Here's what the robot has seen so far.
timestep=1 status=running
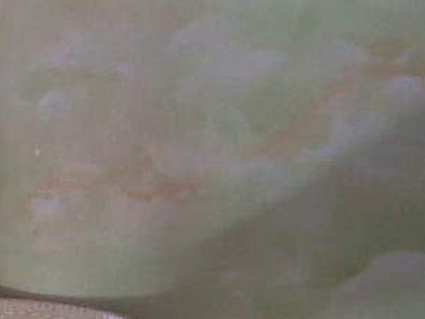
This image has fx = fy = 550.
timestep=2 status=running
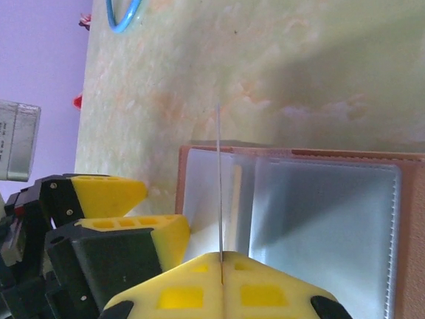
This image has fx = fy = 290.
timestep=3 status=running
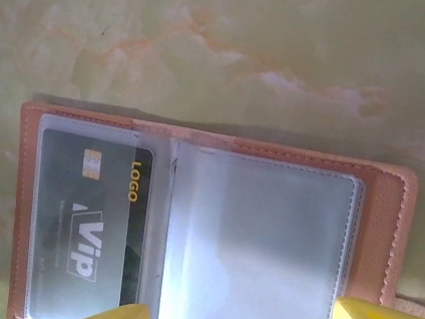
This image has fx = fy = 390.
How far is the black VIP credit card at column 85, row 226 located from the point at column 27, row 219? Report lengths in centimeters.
4.1 cm
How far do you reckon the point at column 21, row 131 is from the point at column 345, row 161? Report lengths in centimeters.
14.4 cm
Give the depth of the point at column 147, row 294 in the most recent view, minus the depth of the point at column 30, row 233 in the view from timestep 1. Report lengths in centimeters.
5.0 cm
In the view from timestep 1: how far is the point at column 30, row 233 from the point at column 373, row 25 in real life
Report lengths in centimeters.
7.2 cm
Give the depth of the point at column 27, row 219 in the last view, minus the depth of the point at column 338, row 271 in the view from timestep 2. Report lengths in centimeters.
8.0 cm
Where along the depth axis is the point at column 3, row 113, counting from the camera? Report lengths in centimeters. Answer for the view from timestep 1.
10.5 cm
